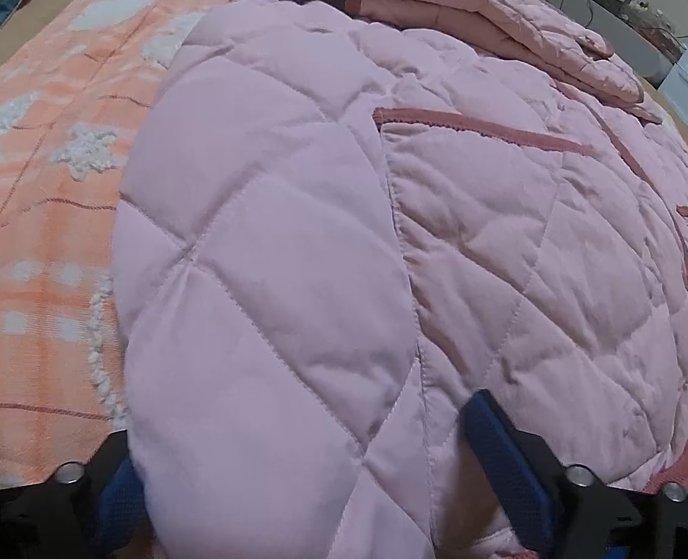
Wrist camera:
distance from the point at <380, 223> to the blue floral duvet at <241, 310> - not visible
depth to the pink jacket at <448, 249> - 116 mm
